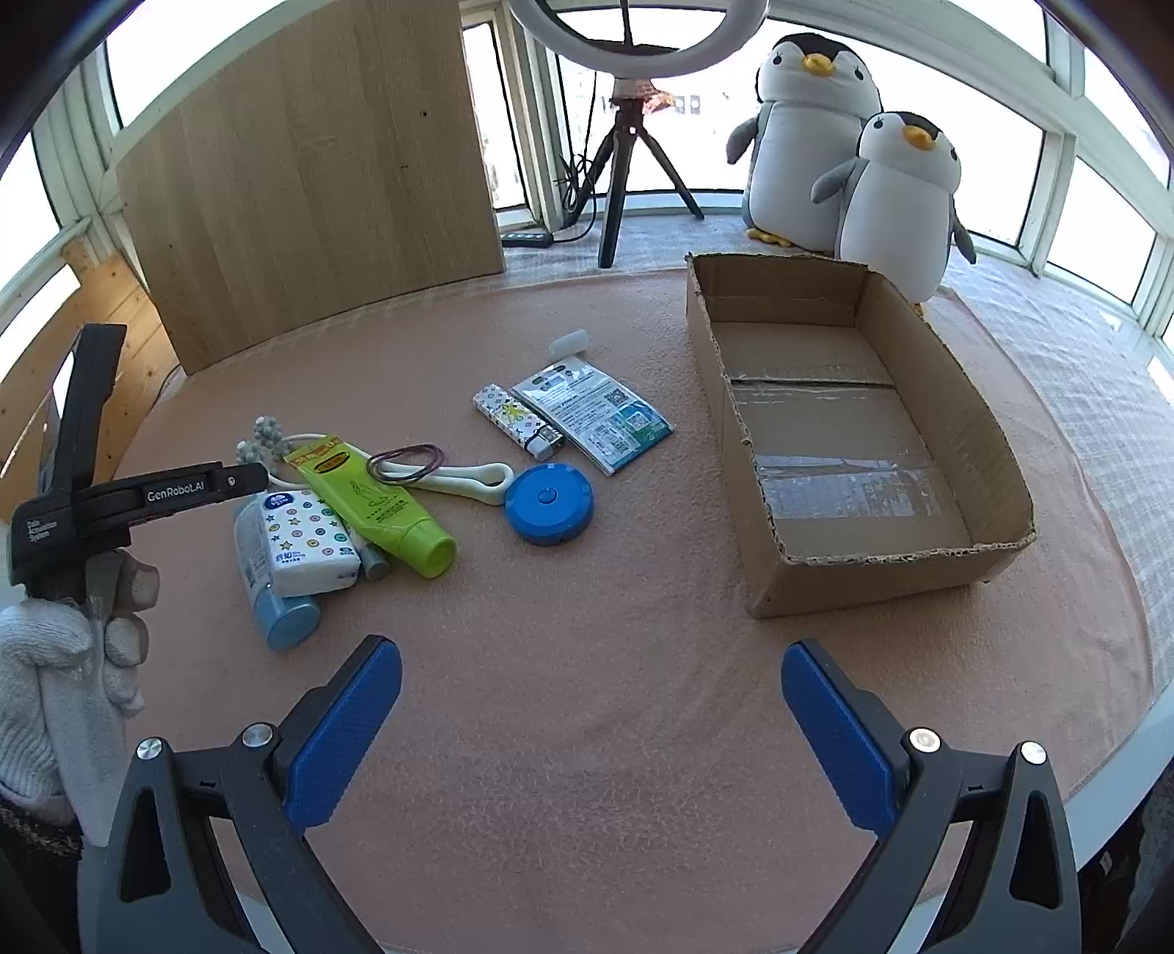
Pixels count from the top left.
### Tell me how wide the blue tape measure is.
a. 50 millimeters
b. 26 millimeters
a

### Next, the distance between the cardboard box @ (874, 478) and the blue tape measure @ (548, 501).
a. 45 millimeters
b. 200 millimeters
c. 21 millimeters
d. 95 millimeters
b

